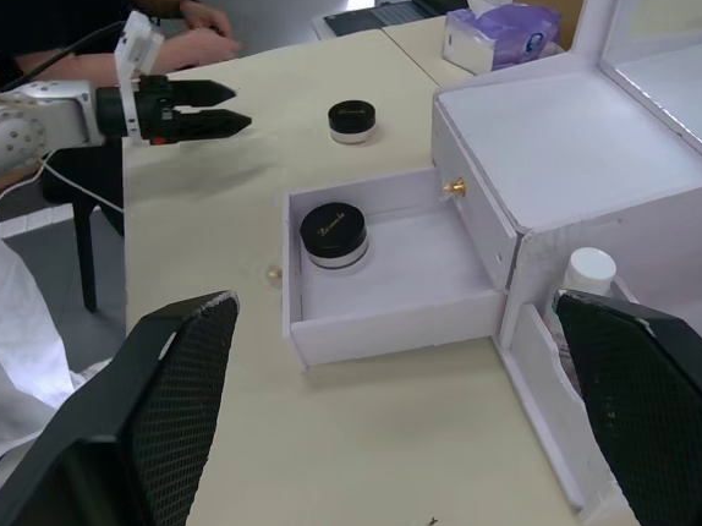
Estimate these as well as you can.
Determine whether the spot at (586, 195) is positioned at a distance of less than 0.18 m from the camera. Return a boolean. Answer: False
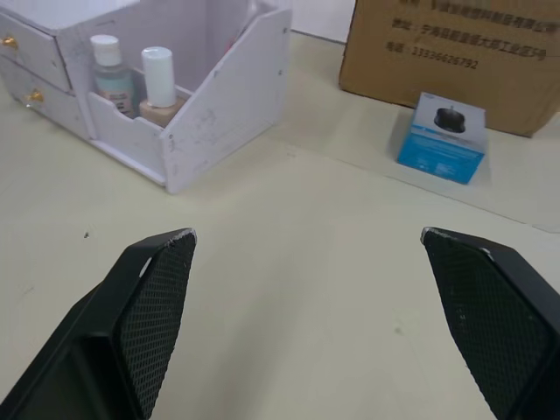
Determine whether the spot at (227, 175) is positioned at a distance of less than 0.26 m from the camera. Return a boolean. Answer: False
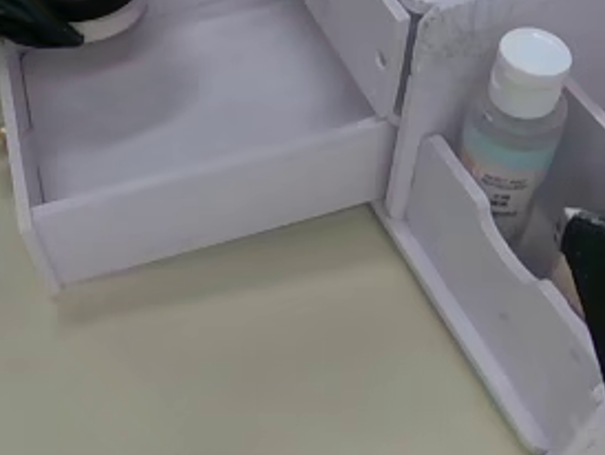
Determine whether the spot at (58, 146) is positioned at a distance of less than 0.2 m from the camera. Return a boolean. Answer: False
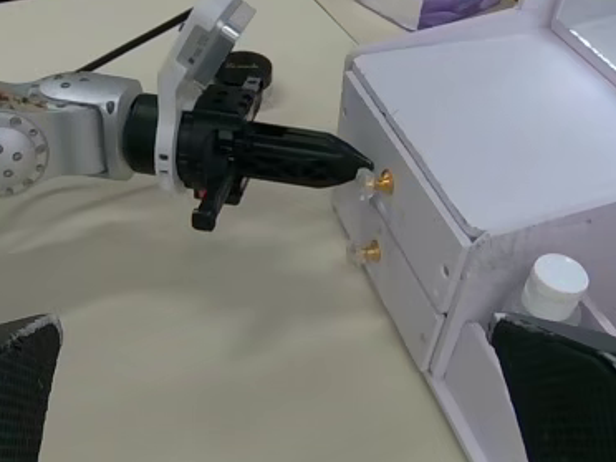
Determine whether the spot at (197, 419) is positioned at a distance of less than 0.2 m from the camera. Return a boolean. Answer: False
